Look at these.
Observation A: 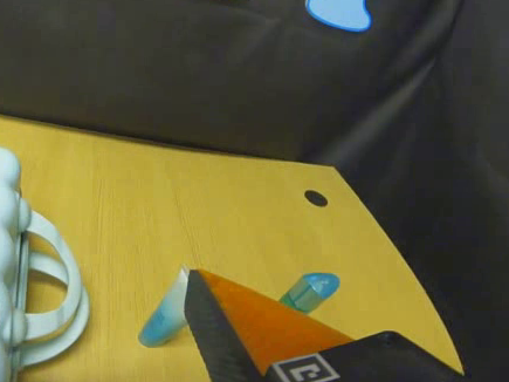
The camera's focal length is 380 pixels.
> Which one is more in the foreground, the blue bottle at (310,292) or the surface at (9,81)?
The blue bottle at (310,292)
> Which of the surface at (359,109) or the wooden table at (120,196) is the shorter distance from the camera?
The wooden table at (120,196)
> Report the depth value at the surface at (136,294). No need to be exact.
0.43 m
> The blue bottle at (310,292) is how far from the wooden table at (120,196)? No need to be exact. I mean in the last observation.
0.38 m
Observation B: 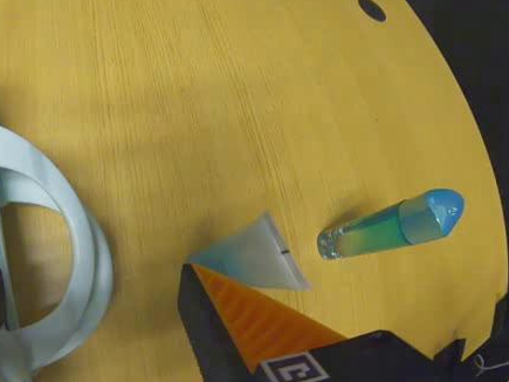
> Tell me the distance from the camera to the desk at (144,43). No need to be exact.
0.33 m
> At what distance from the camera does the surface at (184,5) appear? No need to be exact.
0.37 m
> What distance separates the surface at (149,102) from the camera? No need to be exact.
0.32 m
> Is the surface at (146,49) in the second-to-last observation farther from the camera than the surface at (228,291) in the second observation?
Yes
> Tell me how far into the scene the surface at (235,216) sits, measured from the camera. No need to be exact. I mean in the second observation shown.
0.33 m
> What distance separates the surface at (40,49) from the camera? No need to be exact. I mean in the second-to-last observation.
0.49 m
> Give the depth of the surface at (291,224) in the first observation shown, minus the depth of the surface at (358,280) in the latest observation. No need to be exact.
0.30 m
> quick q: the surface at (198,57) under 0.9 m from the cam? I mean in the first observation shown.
Yes
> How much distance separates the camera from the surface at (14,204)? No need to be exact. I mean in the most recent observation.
0.23 m
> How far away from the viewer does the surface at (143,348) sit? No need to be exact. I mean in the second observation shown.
0.27 m
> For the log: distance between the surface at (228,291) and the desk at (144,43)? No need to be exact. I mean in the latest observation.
0.30 m
